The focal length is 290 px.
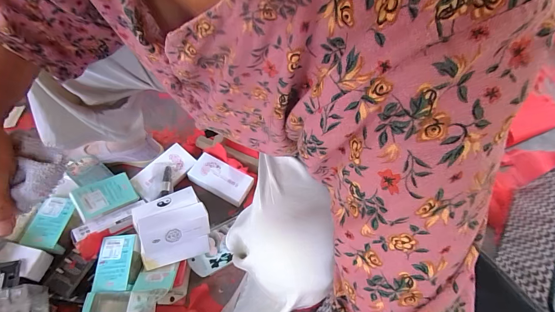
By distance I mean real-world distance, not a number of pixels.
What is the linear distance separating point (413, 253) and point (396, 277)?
0.81 inches

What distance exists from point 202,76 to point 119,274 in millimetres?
494

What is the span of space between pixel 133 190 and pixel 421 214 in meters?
0.649

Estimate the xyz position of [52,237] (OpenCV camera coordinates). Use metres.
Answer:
(-0.446, 0.162, 0.580)

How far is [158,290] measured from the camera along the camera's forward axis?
1.801 ft

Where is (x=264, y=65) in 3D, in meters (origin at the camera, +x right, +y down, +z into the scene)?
(-0.009, -0.059, 0.192)

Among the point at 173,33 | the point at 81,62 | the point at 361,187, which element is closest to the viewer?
the point at 361,187

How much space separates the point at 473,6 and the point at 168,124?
32.12 inches

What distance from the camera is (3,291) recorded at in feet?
1.630

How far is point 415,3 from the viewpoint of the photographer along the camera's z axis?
0.103 m

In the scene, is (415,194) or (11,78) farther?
(11,78)

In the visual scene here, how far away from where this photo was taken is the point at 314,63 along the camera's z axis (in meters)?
0.161

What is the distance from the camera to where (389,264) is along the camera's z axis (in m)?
0.169

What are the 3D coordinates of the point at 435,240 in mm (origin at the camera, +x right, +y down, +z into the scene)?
(83, 45, 153)

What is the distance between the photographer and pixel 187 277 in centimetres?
63.1

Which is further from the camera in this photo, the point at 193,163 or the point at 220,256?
the point at 193,163

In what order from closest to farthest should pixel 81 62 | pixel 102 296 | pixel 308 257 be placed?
pixel 308 257, pixel 81 62, pixel 102 296

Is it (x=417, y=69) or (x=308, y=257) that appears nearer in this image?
(x=417, y=69)

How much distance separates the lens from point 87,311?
521 mm

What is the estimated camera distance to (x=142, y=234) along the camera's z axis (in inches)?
21.98

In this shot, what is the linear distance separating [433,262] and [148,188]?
64.7 cm

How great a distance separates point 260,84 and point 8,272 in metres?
0.612

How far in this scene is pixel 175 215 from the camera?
1.952 feet
